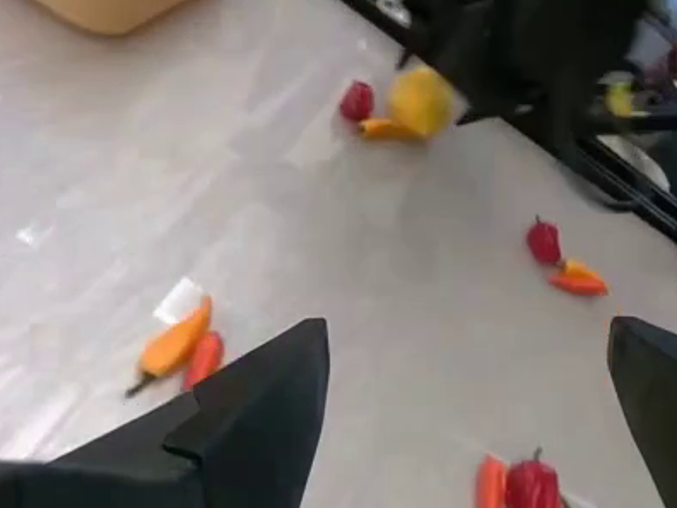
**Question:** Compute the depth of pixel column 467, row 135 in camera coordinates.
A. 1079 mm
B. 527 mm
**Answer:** B

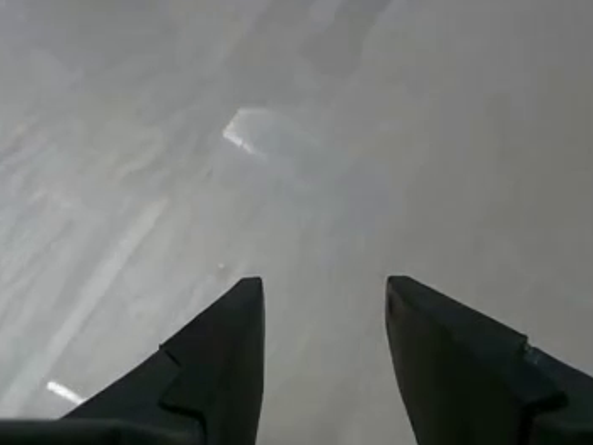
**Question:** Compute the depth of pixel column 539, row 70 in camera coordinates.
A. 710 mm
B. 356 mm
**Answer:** B

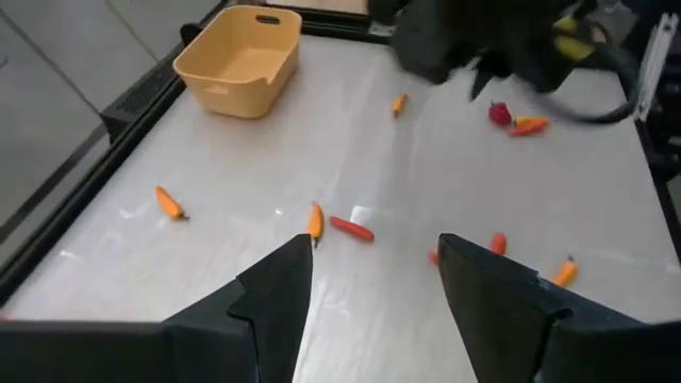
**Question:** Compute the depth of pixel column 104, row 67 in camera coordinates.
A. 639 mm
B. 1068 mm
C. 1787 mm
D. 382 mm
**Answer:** C

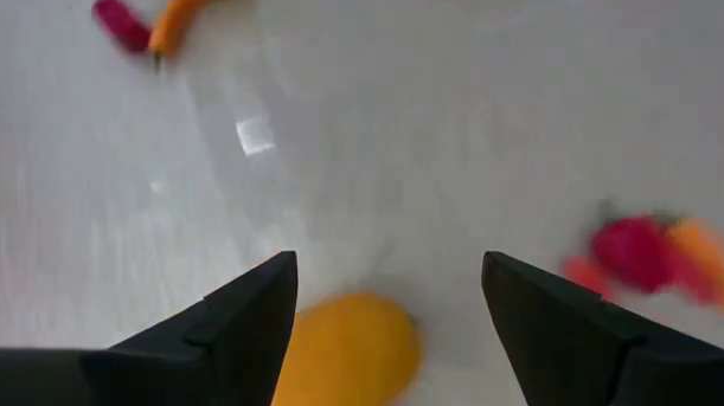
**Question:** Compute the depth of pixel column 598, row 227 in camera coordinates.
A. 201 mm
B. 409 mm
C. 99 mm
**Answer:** A

